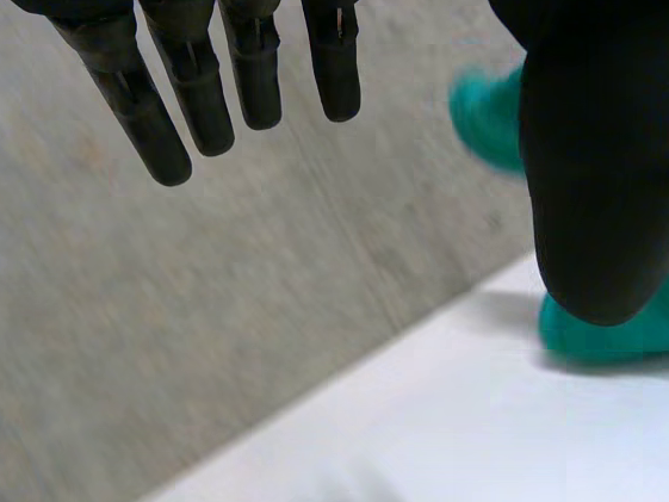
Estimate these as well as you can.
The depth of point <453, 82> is 71cm.
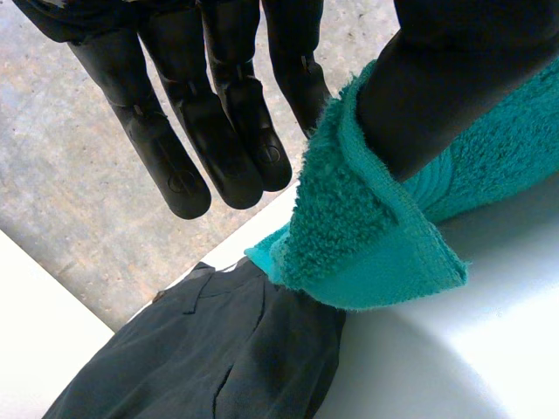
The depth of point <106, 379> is 25cm.
